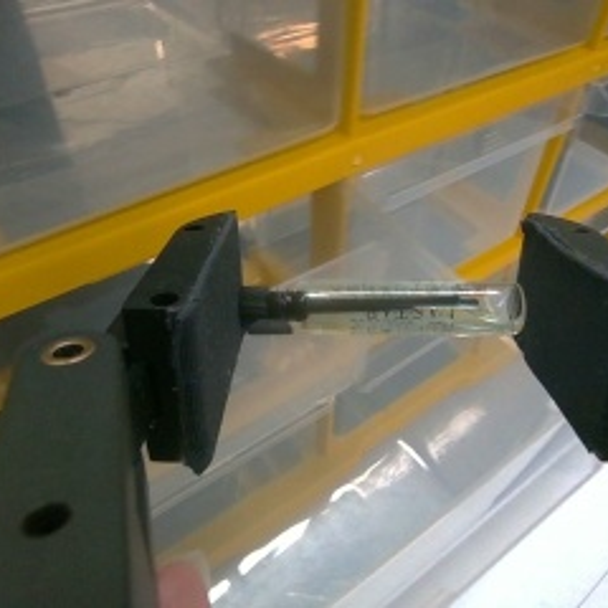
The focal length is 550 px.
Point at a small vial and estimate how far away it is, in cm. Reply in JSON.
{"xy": [449, 310], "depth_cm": 9.1}
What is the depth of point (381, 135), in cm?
16.3
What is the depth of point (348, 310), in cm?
9.2
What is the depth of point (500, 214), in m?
0.256
